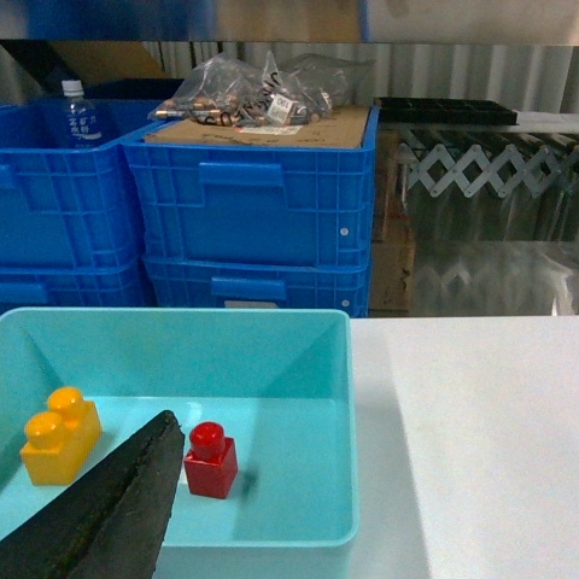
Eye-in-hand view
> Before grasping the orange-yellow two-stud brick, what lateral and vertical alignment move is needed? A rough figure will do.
Left by 22 centimetres, down by 21 centimetres.
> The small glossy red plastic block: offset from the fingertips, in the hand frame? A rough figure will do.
Left by 10 centimetres, down by 22 centimetres, forward by 18 centimetres.
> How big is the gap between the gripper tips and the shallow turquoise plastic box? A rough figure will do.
38 centimetres.
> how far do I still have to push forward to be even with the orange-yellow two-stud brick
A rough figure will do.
19 centimetres.
